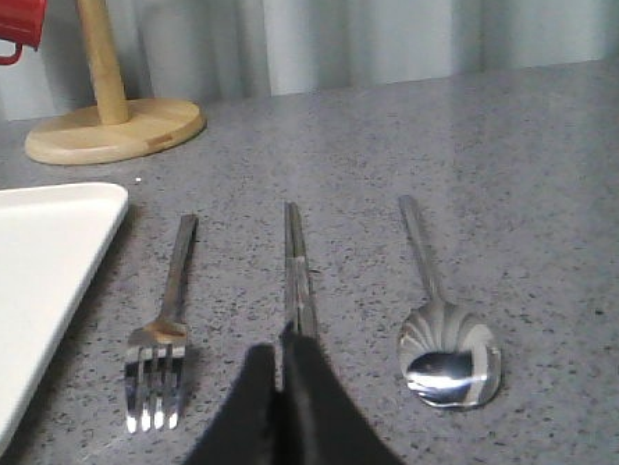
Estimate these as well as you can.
Question: Verify: the surface at <237, 390> has smaller depth from the camera than the surface at <616, 192>.
Answer: Yes.

Question: Where along the depth axis is the surface at <337, 206>, counting from the camera?
Answer: 0.409 m.

Question: Can you estimate how far the surface at <237, 390> is from the surface at <337, 206>?
Answer: 0.317 m.

